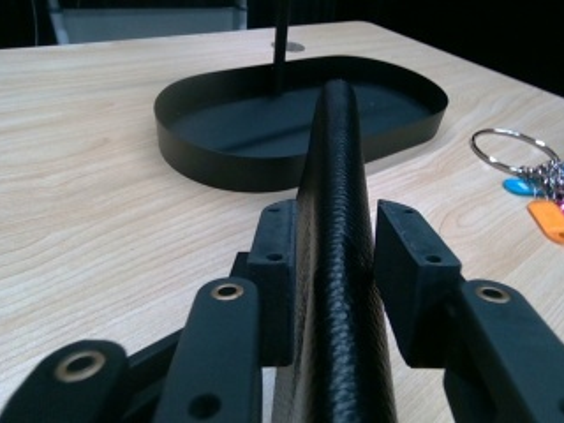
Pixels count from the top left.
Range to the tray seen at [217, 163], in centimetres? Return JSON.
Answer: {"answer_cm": 26.4}
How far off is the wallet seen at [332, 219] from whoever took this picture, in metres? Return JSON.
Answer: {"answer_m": 0.117}
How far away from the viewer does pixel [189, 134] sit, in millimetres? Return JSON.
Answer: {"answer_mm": 331}
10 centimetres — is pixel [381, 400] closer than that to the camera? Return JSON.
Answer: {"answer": true}
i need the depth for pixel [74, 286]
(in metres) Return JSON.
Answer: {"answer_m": 0.202}
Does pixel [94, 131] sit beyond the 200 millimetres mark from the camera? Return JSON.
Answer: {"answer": true}
